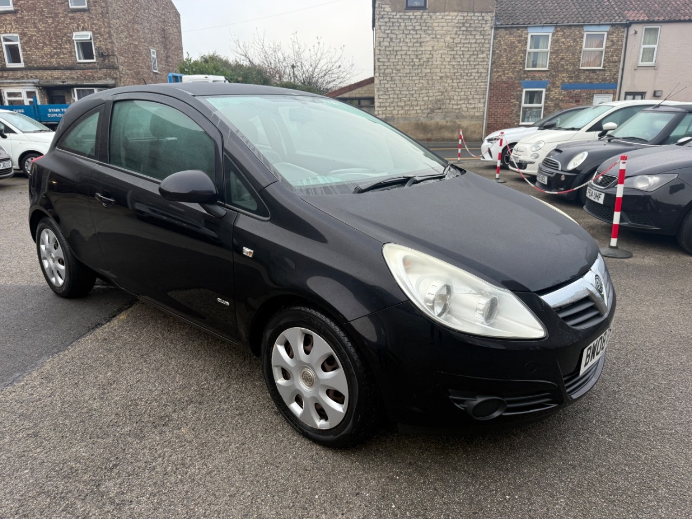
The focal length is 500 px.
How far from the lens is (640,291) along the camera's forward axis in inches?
166

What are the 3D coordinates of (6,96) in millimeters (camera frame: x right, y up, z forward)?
(-18516, 8883, 27234)

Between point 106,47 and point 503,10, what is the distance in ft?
65.4

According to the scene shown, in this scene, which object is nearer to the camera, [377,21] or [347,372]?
[347,372]

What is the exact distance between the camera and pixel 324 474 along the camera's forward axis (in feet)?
6.97

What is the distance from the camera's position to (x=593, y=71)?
76.4ft

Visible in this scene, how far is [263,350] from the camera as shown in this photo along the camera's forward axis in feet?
7.90

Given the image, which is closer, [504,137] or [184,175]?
[184,175]

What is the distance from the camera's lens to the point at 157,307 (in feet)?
10.1

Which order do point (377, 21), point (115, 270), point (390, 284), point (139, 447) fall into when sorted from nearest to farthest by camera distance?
1. point (390, 284)
2. point (139, 447)
3. point (115, 270)
4. point (377, 21)

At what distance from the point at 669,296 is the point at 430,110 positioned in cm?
2099

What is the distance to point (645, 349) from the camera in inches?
125

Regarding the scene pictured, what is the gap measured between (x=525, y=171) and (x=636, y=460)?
808 cm

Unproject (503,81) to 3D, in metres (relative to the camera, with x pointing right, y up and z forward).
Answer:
(7.32, 8.30, 23.30)

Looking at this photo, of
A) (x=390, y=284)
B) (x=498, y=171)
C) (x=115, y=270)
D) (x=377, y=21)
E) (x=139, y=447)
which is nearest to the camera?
(x=390, y=284)

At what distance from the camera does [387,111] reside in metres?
23.8

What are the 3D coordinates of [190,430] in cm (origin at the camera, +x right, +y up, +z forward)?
(-75, -82, 241)

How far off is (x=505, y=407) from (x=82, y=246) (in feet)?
9.70

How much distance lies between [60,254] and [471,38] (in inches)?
908

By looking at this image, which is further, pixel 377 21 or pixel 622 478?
pixel 377 21

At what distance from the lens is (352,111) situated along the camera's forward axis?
11.3 ft

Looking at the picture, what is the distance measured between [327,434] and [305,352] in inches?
14.9

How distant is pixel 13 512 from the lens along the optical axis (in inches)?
75.6
